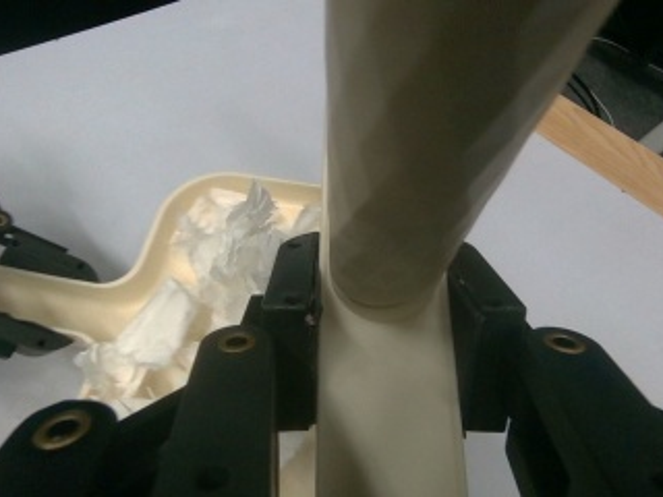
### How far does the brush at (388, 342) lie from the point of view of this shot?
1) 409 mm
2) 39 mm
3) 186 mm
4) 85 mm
4

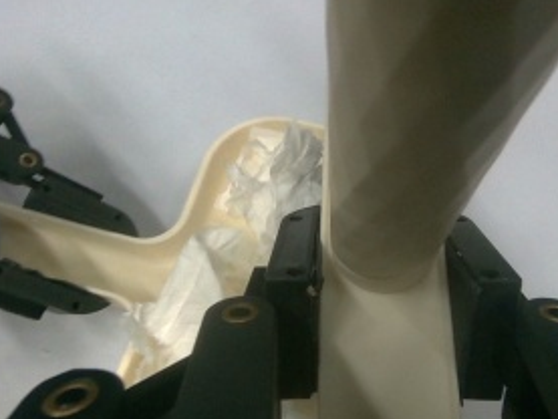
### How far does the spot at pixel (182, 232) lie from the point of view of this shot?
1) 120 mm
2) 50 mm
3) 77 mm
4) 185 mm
4

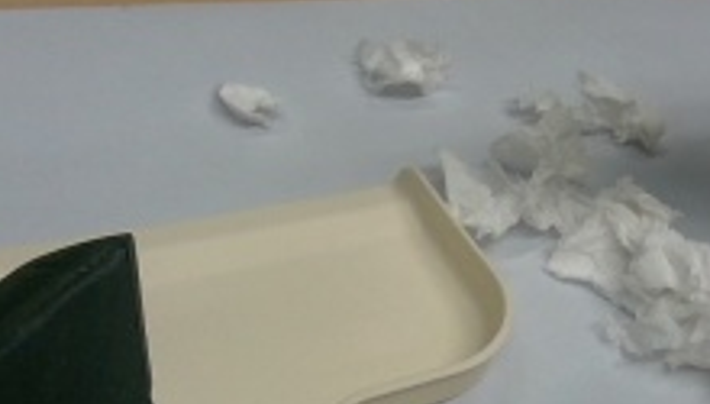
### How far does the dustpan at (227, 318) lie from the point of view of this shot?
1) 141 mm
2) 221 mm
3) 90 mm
2

